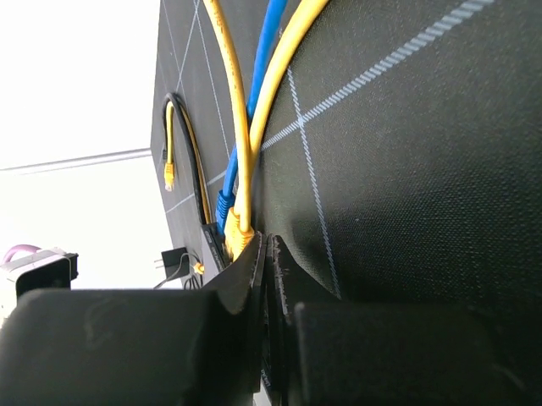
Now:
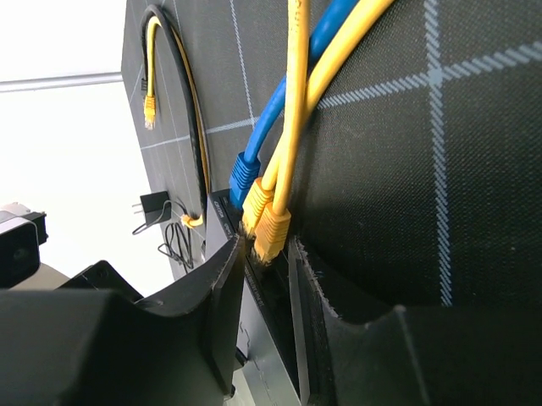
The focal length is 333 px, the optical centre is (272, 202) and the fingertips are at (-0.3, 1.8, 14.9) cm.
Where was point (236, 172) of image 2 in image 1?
[218, 205]
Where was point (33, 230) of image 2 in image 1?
[68, 265]
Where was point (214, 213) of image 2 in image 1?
[205, 240]
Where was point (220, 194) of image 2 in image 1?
[210, 226]
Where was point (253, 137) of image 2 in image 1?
[227, 176]
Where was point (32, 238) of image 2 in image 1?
[66, 273]
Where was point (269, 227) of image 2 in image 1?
[240, 243]
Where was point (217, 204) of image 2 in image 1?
[207, 233]
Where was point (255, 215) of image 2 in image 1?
[231, 236]
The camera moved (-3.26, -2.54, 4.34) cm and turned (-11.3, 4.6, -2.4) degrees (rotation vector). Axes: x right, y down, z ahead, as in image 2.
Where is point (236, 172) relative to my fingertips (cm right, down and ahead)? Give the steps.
Same point in image 1: (218, 205)
Lens distortion: small
With the camera's turn undone = (218, 205) rotated by (11.3, -4.6, 2.4) degrees = (190, 135)
Shift in x = 190 − 236 = -46 px
Pixels from centre = 190 − 272 = -82 px
Depth = (focal length × move right − pixels from centre × move ahead) / shift = (333 × (-3.26) − (-82) × 4.34) / (-46) = (-1085.58 − (-355.88)) / (-46) = -729.7 / (-46) = 15.9 cm
Right of the camera = (x − centre x) × depth / focal length = (236 − 272) × 15.9 / 333 = -1.7 cm
Down from the camera = (y − centre y) × depth / focal length = (172 − 202) × 15.9 / 333 = -1.4 cm
From the fingertips = (right, down, depth) − fingertips = (-1.7, -1.4, 15.9) − (-0.3, 1.8, 14.9) = (-1.4, -3.2, 1.0) cm
Between the fingers? no
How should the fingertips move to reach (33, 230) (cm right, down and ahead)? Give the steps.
Same point in image 1: (68, 265)
Lens distortion: small
With the camera's turn undone = (68, 265) rotated by (11.3, -4.6, 2.4) degrees = (32, 191)
Shift in y = 191 − 230 = -39 px
Pixels from centre = 191 − 202 = -11 px
Depth = (focal length × move down − pixels from centre × move ahead) / shift = (333 × (-2.54) − (-11) × 4.34) / (-39) = (-845.82 − (-47.74)) / (-39) = -798.08 / (-39) = 20.5 cm
Right of the camera ≈ -14.9 cm
Down from the camera ≈ 1.7 cm
From the fingertips = (right, down, depth) − fingertips = (-14.9, 1.7, 20.5) − (-0.3, 1.8, 14.9) = (-14.6, -0.1, 5.6) cm
Between the fingers? no
